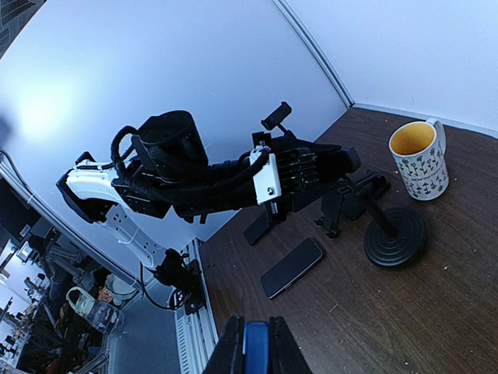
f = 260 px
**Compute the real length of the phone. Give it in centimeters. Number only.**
14.8

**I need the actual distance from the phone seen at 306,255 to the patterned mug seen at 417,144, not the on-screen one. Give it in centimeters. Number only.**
30.4

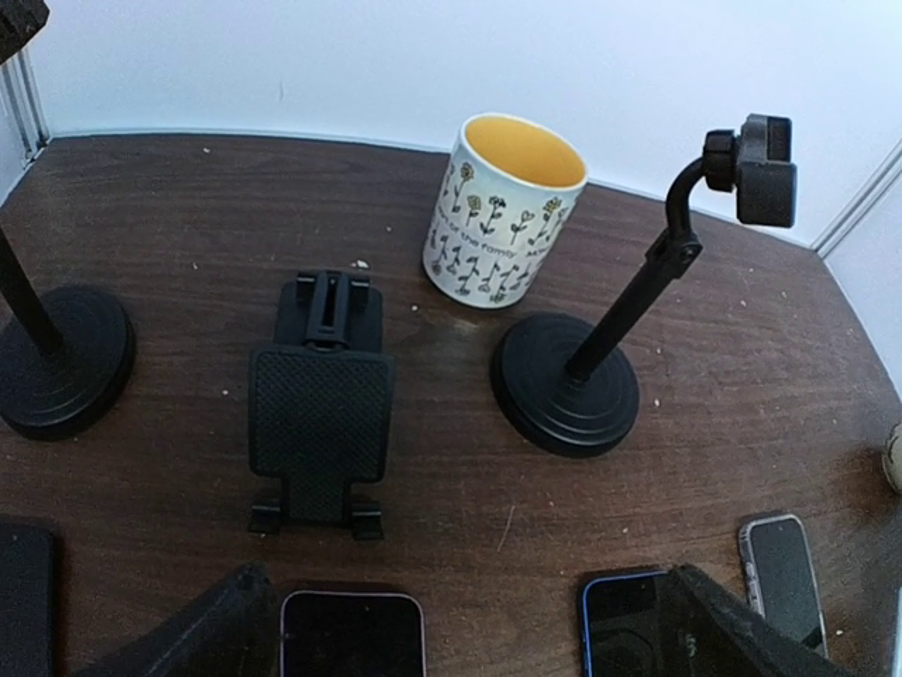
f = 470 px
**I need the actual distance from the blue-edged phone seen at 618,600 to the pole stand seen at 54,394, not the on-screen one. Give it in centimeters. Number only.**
35.8

